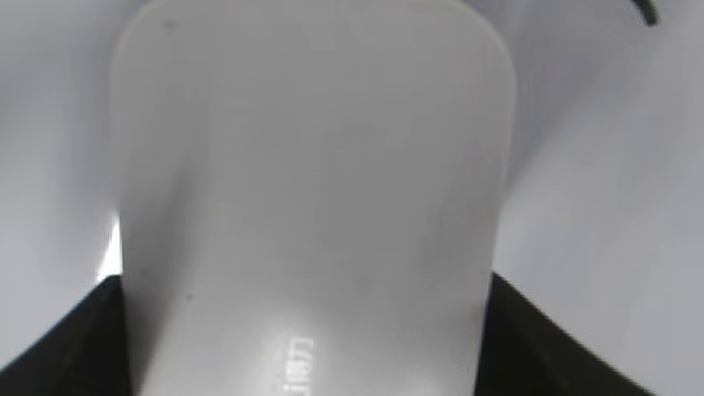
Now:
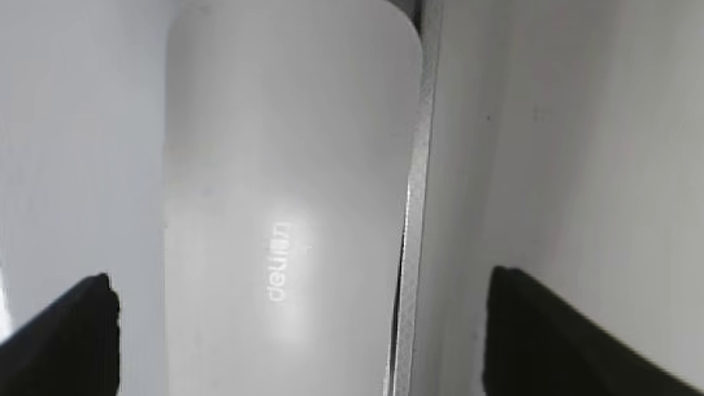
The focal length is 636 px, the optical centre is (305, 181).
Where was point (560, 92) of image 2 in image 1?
out of view
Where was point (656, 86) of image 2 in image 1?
out of view
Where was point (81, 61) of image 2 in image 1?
out of view
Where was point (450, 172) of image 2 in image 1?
out of view
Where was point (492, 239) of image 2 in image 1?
out of view
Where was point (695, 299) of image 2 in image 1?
out of view
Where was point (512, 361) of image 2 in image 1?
on the gripper
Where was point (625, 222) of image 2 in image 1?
out of view
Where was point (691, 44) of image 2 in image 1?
out of view
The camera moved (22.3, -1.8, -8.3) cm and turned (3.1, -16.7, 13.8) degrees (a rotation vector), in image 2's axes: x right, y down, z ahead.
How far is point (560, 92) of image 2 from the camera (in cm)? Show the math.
Match in image 1: out of view, so can't triangulate
Depth ~ 19.0 cm
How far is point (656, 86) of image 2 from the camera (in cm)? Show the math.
Match in image 1: out of view, so can't triangulate
Depth ~ 18.7 cm
